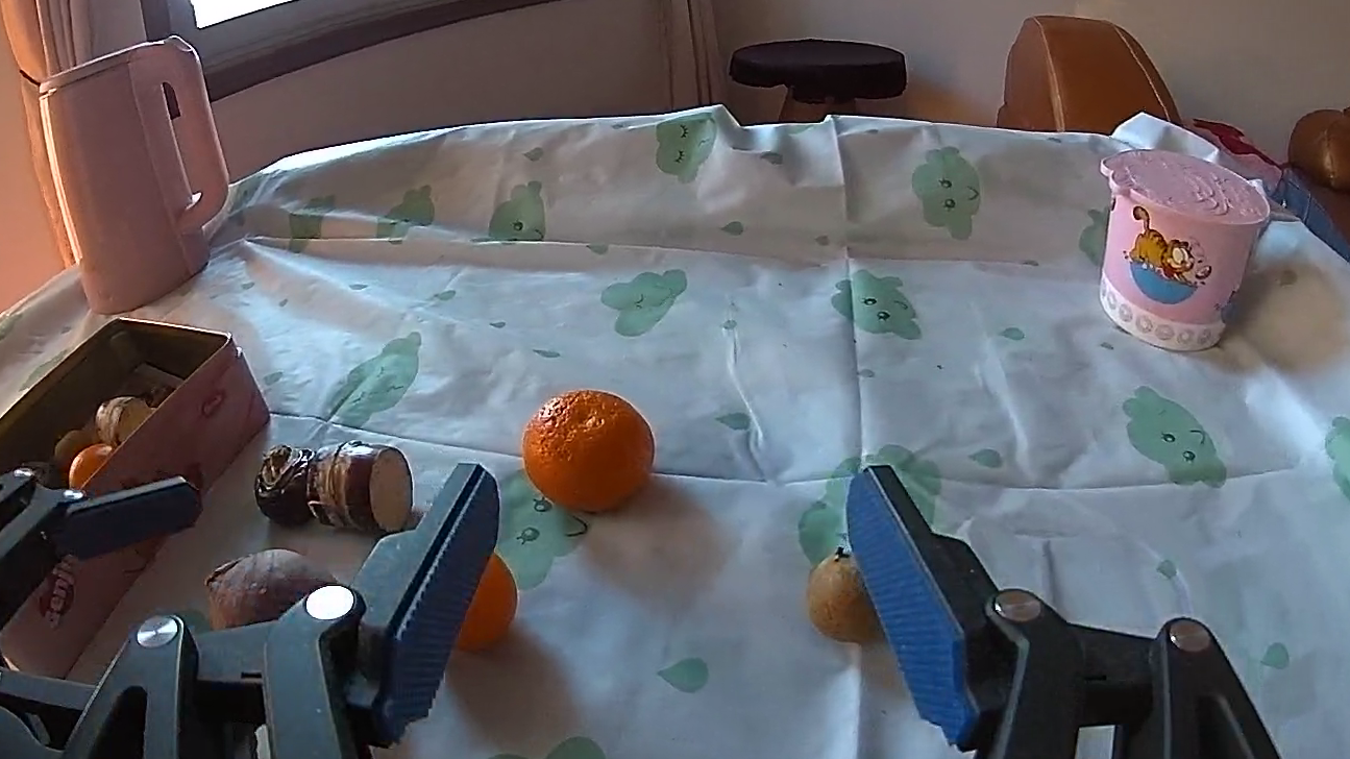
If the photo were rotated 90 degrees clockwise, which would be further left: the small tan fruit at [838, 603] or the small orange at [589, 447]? The small tan fruit.
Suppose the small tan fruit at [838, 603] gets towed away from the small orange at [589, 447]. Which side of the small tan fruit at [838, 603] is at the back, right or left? Left.
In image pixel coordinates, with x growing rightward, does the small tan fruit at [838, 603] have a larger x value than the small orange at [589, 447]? Yes.
